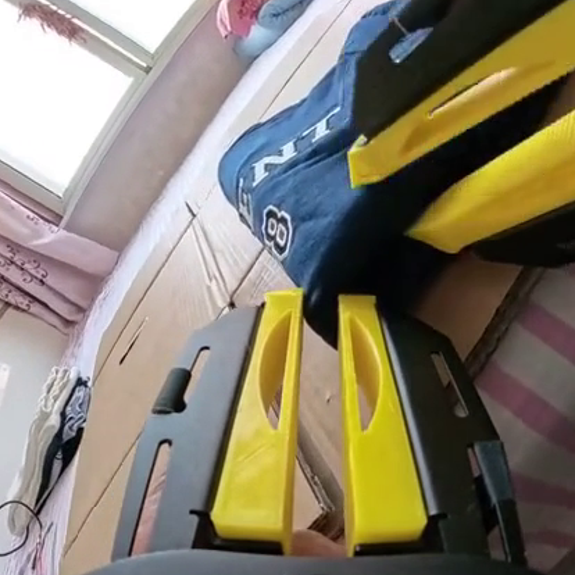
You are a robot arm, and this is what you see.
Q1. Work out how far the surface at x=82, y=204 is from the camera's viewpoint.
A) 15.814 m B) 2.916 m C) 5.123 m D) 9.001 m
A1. B)

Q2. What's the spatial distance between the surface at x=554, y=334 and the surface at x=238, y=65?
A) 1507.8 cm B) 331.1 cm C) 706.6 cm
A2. B)

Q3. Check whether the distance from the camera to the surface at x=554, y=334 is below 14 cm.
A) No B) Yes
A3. A)

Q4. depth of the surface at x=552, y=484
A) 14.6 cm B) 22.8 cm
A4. B)

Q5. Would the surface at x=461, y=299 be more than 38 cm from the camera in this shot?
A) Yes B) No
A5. B)

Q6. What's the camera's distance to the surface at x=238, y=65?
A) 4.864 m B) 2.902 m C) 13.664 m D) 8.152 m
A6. B)

